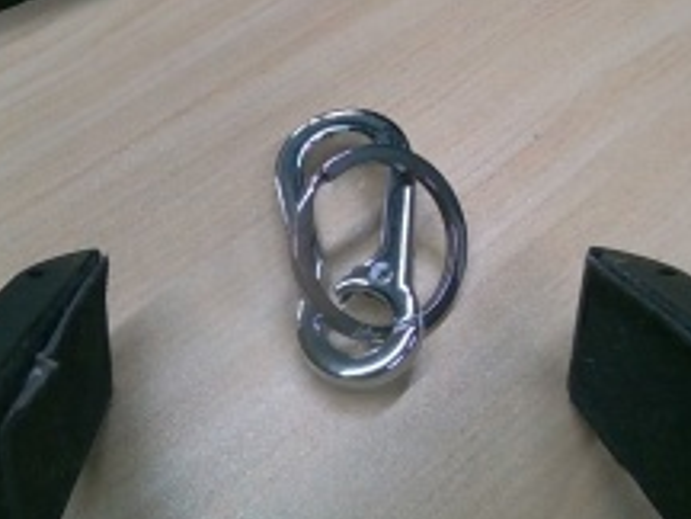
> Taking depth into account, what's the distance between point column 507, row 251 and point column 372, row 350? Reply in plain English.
Just about 1.3 inches.
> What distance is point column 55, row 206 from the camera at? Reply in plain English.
That's 4.7 inches.
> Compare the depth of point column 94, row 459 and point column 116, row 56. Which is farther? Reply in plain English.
Point column 116, row 56 is more distant.
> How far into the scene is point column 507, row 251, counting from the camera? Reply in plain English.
Around 4.9 inches.
